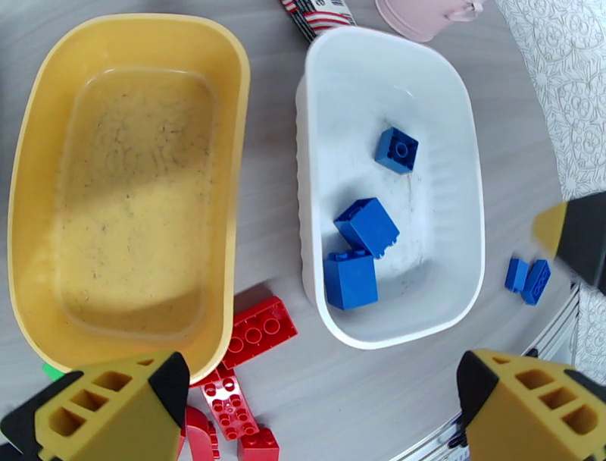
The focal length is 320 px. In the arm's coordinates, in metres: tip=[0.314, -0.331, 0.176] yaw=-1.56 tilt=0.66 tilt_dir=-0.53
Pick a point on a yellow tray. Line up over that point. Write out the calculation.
Yellow tray: at (234, 152)
Spot straight below the gripper: (236, 299)
Gap right in the picture ≈ -0.014 m
Gap up in the picture ≈ 0.096 m
Picture right, in the arm's axes = (cos(yaw), sin(yaw)) = (cos(-1.56), sin(-1.56)) = (0.011, -1.000)
Picture up, in the arm's axes = (-sin(yaw), cos(yaw)) = (1.000, 0.011)
Move = gap right · picture right + gap up · picture up = -0.014 · (0.011, -1.000) + 0.096 · (1.000, 0.011) = (0.096, 0.015) m
Target = tip + move = (0.314, -0.331) + (0.096, 0.015) = (0.410, -0.316) m
Distance to move = √(0.096² + 0.015²) = 0.097 m
Lined up to begin with (within 0.02 m)? 0.097 ≥ 0.02, so no
